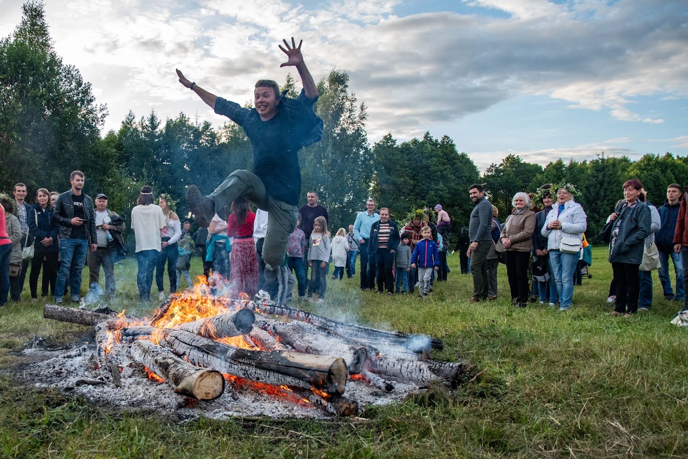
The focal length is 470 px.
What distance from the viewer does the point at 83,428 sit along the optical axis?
3.15 meters

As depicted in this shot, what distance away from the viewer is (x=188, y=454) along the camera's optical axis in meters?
2.77

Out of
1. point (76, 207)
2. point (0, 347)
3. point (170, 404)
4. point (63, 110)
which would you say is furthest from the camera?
point (63, 110)

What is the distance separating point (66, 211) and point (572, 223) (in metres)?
9.01

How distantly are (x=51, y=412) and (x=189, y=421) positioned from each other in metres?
0.99

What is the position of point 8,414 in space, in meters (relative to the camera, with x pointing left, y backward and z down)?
(2.37, -3.36, 1.31)

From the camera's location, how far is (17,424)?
10.6 ft

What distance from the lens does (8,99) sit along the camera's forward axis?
2469cm

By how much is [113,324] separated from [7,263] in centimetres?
420

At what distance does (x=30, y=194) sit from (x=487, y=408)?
27263 millimetres

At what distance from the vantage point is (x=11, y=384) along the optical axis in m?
4.11

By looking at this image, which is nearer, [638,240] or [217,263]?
[638,240]

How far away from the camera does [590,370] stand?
414cm

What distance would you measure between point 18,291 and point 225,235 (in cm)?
390

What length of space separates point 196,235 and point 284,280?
4291 millimetres

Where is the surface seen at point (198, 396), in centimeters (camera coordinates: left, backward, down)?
(104, -341, 120)

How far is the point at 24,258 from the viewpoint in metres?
9.27

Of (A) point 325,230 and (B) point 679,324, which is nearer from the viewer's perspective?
(B) point 679,324

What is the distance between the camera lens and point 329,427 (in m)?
3.25

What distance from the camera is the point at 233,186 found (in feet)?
15.4

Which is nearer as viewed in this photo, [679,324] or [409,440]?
[409,440]

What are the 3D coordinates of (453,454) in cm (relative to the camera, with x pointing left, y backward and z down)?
(-65, -284, 134)

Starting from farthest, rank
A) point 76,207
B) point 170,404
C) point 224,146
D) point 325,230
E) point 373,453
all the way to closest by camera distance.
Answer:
point 224,146, point 325,230, point 76,207, point 170,404, point 373,453
